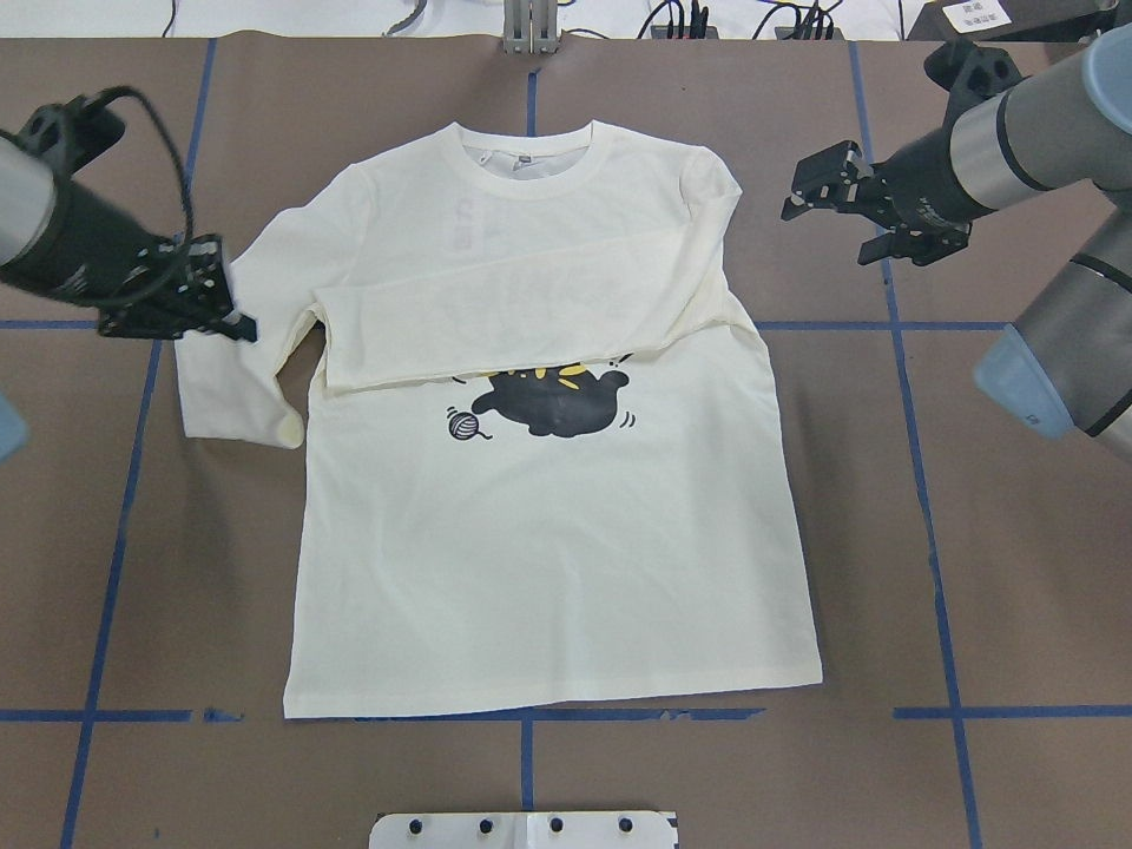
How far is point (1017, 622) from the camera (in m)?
0.79
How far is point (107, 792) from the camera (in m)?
0.73
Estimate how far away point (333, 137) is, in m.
0.98
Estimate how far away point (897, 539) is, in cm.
81.9
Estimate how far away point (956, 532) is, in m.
0.82
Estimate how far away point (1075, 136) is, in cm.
50.1
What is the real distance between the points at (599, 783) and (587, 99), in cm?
77.4
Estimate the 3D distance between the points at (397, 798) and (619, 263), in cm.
58.8
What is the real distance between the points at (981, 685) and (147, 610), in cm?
79.0
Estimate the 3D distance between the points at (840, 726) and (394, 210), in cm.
71.1
